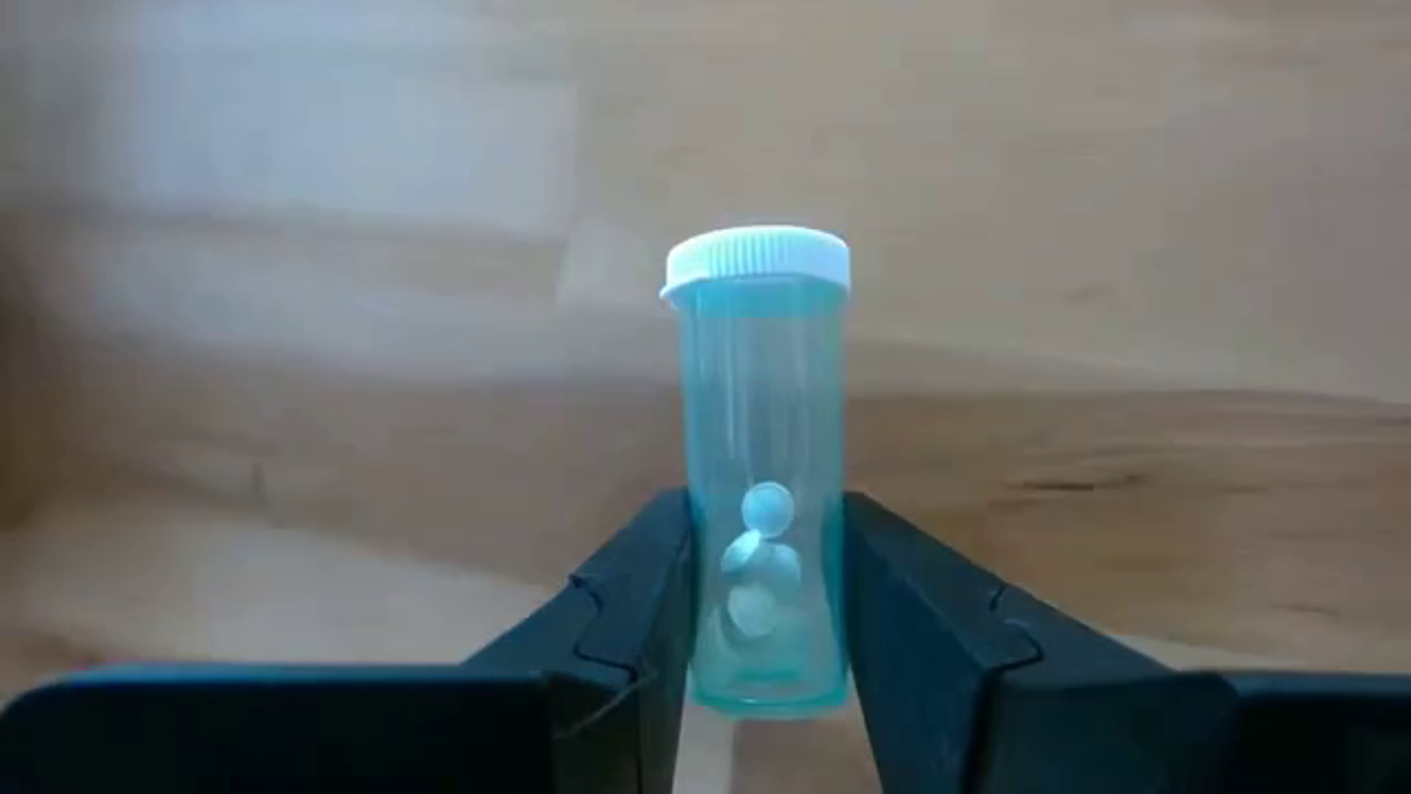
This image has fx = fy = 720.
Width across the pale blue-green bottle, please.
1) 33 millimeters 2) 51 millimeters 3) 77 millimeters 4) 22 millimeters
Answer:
4
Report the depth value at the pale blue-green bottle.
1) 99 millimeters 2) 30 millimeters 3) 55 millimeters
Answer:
1
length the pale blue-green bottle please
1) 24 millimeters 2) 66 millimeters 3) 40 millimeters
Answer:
2
